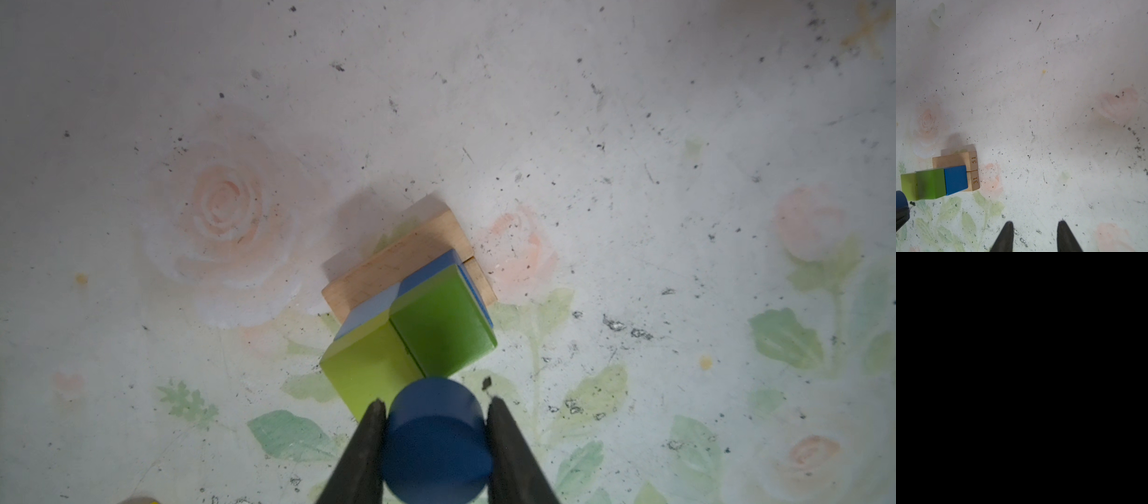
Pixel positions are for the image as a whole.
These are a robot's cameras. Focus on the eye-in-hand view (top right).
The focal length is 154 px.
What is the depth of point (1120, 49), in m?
0.148
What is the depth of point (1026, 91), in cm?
18.7
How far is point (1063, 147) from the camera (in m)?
0.171
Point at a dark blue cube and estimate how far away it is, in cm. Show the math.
Position in the image: (955, 178)
Edge pixels: (945, 181), (967, 179)
Size in pixels = √((967 − 945)² + (181 − 179)²) = 22 px
Physical size ≈ 2.7 cm
Depth = focal length × physical size / size in pixels = 154 × 2.7 / 22 = 18.9 cm
